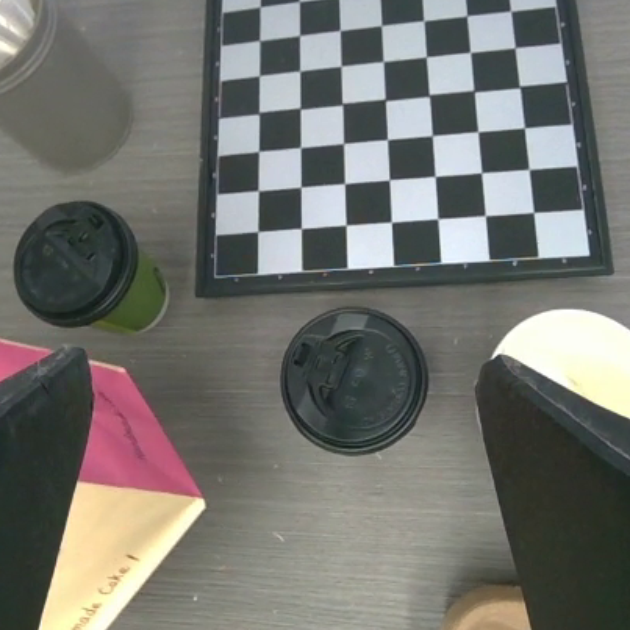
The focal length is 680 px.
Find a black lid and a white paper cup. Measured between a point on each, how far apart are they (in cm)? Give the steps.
Black lid: pixel (352, 365), depth: about 40.6 cm
White paper cup: pixel (569, 341), depth: about 34.5 cm
Offset across the image: about 10.8 cm
Depth offset = 40.6 - 34.5 = 6.1 cm
Straight-line distance = sqrt(offset across the image^2 + depth offset^2) = sqrt(10.8^2 + 6.1^2) = 12.4 cm
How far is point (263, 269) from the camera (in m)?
0.54
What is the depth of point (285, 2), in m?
0.60
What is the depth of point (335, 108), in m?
0.56
